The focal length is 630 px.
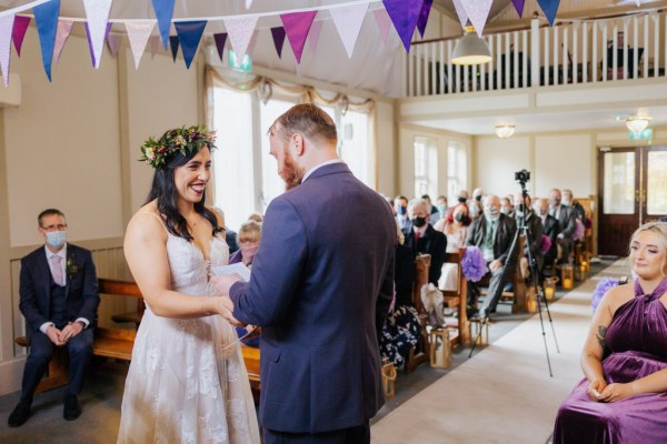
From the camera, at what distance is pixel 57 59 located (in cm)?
412

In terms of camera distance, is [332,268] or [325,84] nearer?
[332,268]

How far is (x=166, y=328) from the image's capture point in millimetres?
2377

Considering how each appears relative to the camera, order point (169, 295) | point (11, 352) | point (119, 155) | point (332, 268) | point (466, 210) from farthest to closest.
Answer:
point (466, 210) → point (119, 155) → point (11, 352) → point (169, 295) → point (332, 268)

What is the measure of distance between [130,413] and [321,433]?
950 mm

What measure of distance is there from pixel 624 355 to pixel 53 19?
111 inches

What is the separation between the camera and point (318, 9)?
327cm

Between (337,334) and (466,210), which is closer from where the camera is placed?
(337,334)

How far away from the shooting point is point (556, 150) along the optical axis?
13.4 metres

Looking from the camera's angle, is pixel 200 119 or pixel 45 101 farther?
pixel 200 119

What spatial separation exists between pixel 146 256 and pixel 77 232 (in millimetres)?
3417

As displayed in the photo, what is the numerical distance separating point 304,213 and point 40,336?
3.33 m

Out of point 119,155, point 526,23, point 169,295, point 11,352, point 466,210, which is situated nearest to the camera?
point 169,295

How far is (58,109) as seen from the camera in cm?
508

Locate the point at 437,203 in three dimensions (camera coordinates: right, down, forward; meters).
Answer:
(1.75, -0.31, 10.66)

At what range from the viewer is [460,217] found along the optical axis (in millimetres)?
8016

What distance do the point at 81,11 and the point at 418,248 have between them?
11.2 feet

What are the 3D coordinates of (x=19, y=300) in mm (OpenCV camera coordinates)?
(-2294, 573, 4637)

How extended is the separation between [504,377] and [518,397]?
450mm

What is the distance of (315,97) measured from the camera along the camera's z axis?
8250mm

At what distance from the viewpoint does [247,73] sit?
7.12 m

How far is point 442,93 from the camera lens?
400 inches

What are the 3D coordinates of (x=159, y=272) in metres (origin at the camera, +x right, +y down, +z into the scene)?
(-0.60, 0.18, 2.20)
